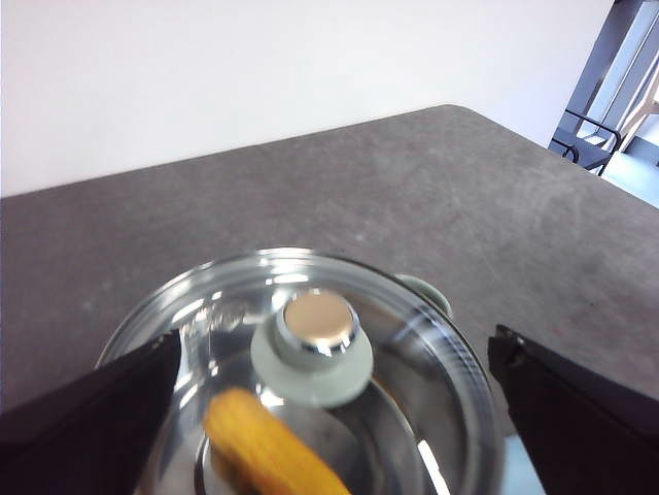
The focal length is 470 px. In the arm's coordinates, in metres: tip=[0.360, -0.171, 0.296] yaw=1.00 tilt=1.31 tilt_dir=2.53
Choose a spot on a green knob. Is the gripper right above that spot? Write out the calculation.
Green knob: at (311, 334)
Spot straight below the gripper: below the image
Error right in the image: about -0.002 m
Error up in the image: about 0.085 m
Image right, in the arm's axes = (cos(yaw), sin(yaw)) = (cos(1.00), sin(1.00)) = (0.540, 0.841)
Image up, in the arm's axes = (-sin(yaw), cos(yaw)) = (-0.841, 0.540)
Move = error right * image right + error up * image up = -0.002 * (0.540, 0.841) + 0.085 * (-0.841, 0.540) = (-0.073, 0.044) m
Goal = tip + move = (0.360, -0.171) + (-0.073, 0.044) = (0.287, -0.127) m
Length of the move = sqrt((-0.073)^2 + 0.044^2) = 0.085 m
Lined up (within 0.02 m)? 0.085 >= 0.02, so no
